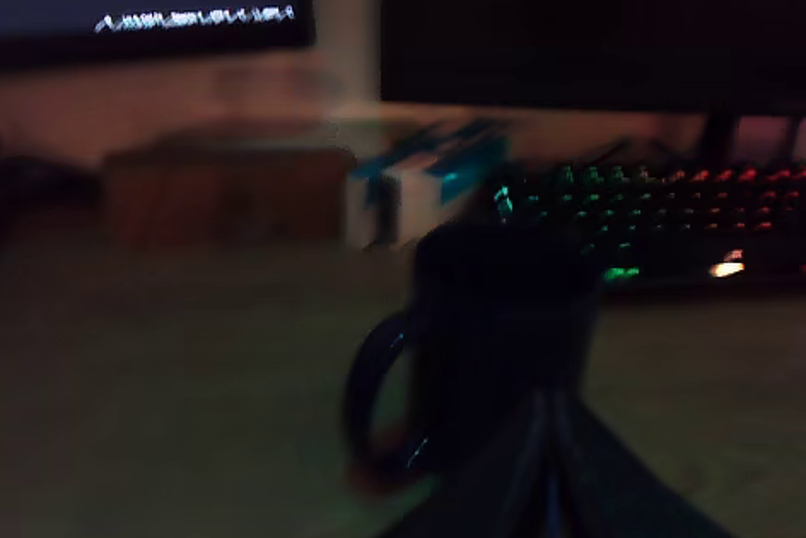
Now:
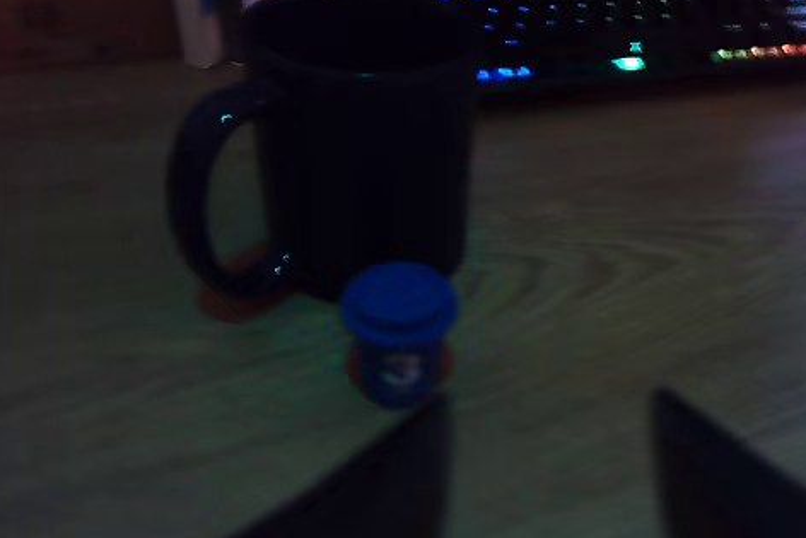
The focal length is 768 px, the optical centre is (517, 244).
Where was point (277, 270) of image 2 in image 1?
[416, 453]
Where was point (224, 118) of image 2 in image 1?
[398, 337]
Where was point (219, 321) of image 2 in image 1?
[364, 495]
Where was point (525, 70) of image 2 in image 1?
[634, 270]
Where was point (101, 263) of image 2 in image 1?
[273, 430]
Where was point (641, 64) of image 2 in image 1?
[741, 269]
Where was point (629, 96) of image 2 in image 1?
[728, 297]
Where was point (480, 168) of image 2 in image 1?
[588, 360]
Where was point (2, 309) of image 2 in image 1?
[196, 467]
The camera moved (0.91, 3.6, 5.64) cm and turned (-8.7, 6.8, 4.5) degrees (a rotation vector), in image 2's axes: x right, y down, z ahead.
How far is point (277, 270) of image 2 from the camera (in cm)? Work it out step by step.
Same point in image 1: (416, 453)
Lens distortion: small
Without the rotation = (416, 453) rotated by (8.7, -6.8, -4.5) degrees = (338, 346)
Shift in y = 346 - 270 = 76 px
Pixels from centre = 346 - 244 = 102 px
Depth = (focal length * move down - pixels from centre * move ahead) / shift = (768 * 3.6 - 102 * 5.64) / 76 = (2764.8 - 575.28) / 76 = 2189.52 / 76 = 28.8 cm
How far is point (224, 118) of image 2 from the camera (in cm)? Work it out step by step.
Same point in image 1: (398, 337)
Lens distortion: small
Without the rotation = (398, 337) rotated by (8.7, -6.8, -4.5) degrees = (307, 234)
Shift in y = 234 - 118 = 116 px
Pixels from centre = 234 - 244 = -10 px
Depth = (focal length * move down - pixels from centre * move ahead) / shift = (768 * 3.6 - (-10) * 5.64) / 116 = (2764.8 - (-56.4)) / 116 = 2821.2 / 116 = 24.3 cm
